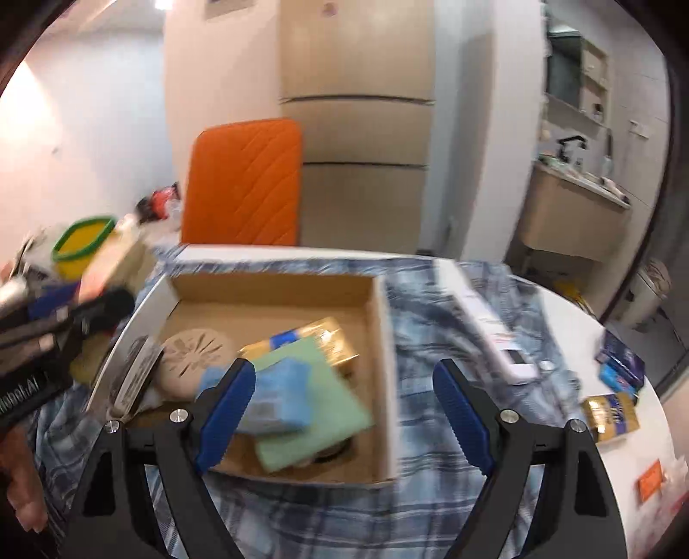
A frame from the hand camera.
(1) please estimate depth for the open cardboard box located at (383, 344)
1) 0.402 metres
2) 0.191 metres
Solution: 2
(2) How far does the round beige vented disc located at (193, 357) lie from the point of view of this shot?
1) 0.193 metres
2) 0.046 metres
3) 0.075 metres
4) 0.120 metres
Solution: 1
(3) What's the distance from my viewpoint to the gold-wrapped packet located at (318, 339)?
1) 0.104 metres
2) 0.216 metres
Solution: 2
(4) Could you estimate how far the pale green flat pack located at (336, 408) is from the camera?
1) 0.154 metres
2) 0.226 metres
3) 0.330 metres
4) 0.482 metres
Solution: 1
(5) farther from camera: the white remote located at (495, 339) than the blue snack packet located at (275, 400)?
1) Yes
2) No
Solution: 1
